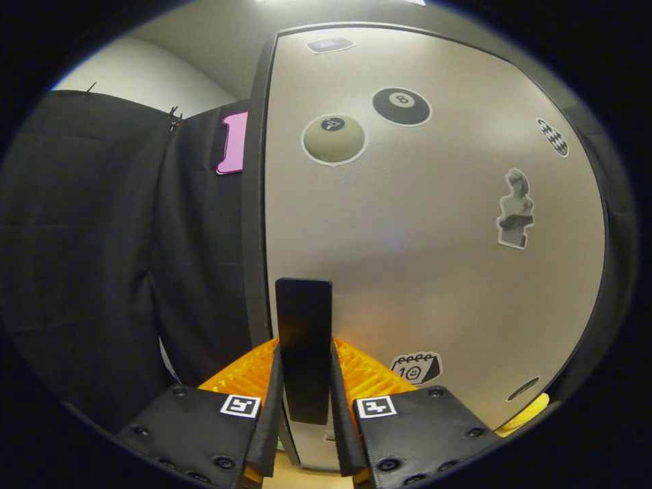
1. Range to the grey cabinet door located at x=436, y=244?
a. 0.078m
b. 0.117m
b
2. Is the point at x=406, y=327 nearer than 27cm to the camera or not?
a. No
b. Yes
b
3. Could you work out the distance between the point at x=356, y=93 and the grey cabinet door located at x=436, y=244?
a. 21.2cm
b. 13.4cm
b
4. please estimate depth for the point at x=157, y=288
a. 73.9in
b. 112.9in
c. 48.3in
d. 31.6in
d
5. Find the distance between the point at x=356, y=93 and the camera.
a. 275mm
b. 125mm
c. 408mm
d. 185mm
b
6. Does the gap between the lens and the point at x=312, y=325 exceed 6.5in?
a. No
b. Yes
a
